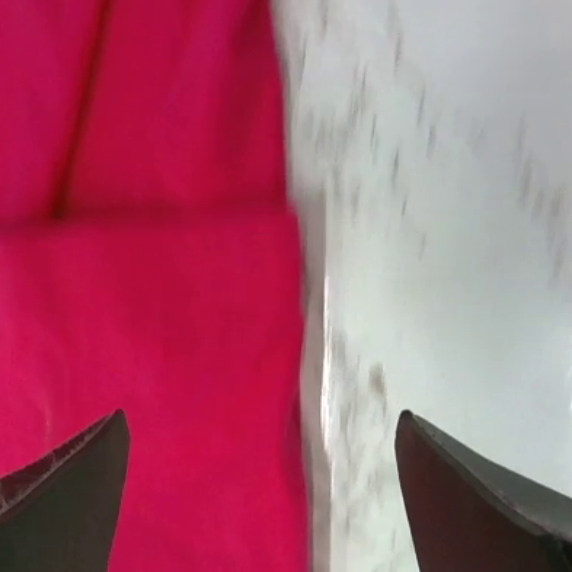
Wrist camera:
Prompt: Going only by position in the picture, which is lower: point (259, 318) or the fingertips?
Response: The fingertips

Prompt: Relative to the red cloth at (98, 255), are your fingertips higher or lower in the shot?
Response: Lower

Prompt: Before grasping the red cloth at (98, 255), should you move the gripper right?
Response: No

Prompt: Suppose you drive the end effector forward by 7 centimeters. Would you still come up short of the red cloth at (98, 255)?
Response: Yes

